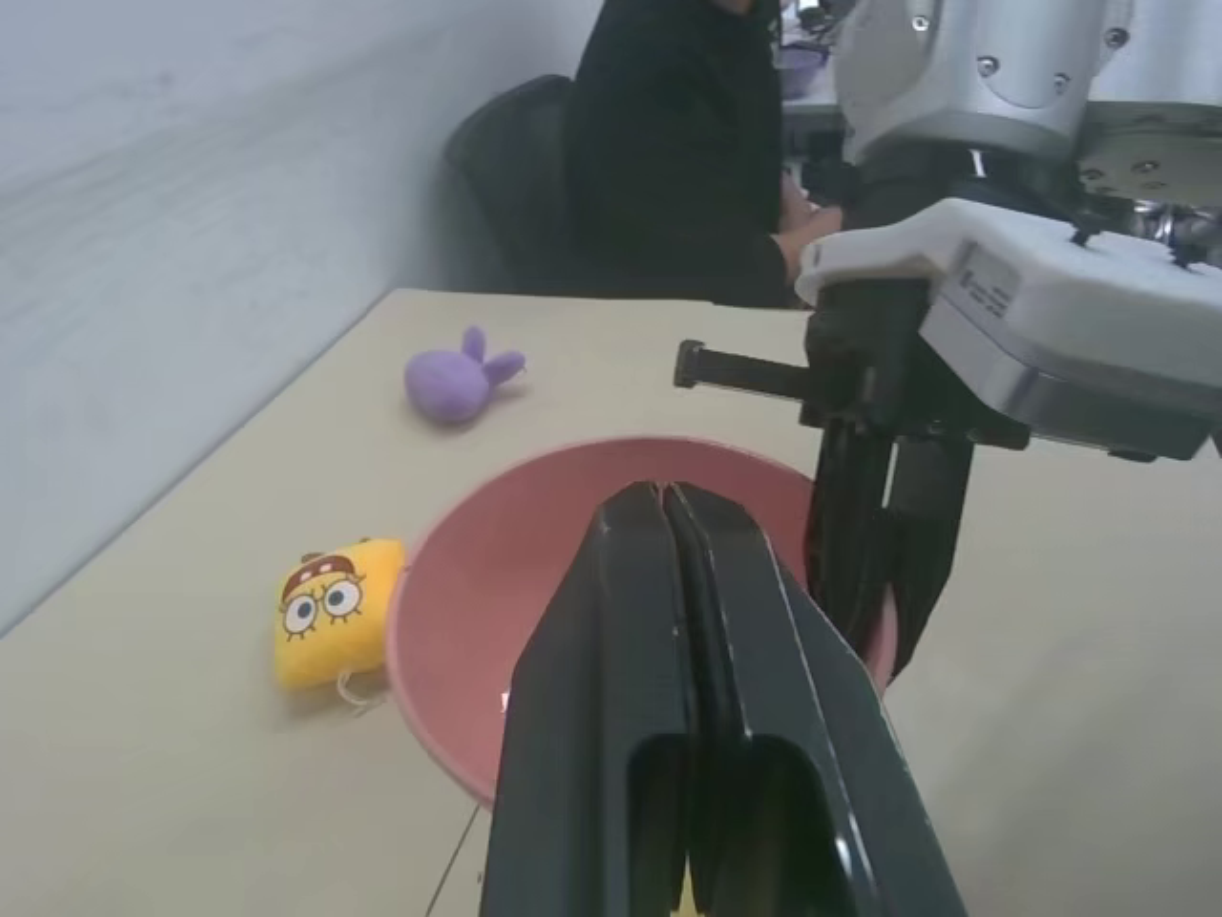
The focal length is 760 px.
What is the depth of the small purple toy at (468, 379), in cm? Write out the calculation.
Real span ≈ 5.7 cm
Endpoints: (439, 350), (489, 400)
Span in pixels = √((489 - 439)² + (400 - 350)²) = 71 px
Distance from the camera = focal length × real span / span in pixels = 760 × 5.7 / 71 = 61.0 cm
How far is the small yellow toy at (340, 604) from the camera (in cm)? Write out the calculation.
Real span ≈ 6.8 cm
Endpoints: (340, 551), (340, 677)
Span in pixels = 677 - 551 = 126 px
Distance from the camera = focal length × real span / span in pixels = 760 × 6.8 / 126 = 41.0 cm
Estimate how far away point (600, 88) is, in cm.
90.2
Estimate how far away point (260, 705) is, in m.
0.394
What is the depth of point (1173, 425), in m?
0.108
